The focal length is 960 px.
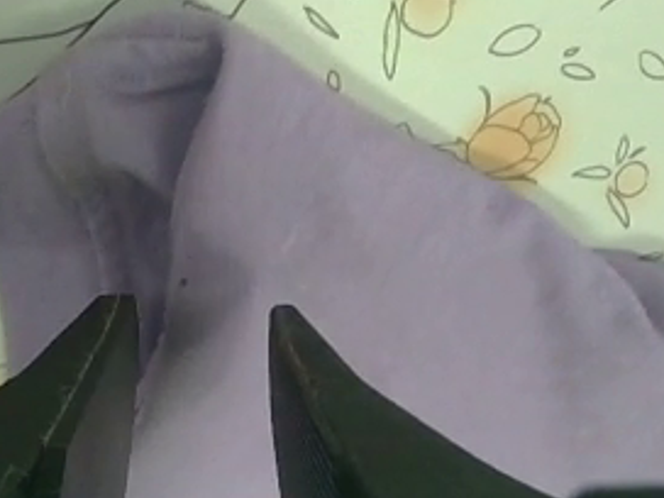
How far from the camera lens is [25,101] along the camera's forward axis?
0.484 feet

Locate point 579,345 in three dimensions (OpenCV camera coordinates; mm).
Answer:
(50, 19, 204)

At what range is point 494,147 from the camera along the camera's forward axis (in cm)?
18.4

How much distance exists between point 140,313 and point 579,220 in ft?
0.295

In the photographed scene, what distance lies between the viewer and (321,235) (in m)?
0.172

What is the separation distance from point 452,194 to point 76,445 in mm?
105

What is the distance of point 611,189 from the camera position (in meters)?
0.198

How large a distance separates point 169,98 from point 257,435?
0.242 feet

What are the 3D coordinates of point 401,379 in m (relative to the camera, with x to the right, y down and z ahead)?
(0.013, 0.026, 0.195)

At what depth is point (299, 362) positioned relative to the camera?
117 mm

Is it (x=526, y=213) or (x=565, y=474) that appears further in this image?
(x=565, y=474)

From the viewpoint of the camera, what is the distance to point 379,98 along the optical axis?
171mm

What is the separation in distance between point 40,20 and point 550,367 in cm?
12.3

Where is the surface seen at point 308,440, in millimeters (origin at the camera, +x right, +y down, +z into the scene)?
(-2, 18, 92)

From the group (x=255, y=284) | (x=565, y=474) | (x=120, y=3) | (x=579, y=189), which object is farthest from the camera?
(x=565, y=474)

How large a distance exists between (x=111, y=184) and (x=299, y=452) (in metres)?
0.080

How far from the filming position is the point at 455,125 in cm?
17.9

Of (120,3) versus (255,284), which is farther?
(255,284)

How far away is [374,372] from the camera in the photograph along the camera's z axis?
19.2 cm

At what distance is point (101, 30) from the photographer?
0.148 metres

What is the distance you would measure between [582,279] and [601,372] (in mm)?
24

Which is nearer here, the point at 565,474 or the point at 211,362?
the point at 211,362

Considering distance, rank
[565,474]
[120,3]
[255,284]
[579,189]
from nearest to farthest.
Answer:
[120,3]
[255,284]
[579,189]
[565,474]
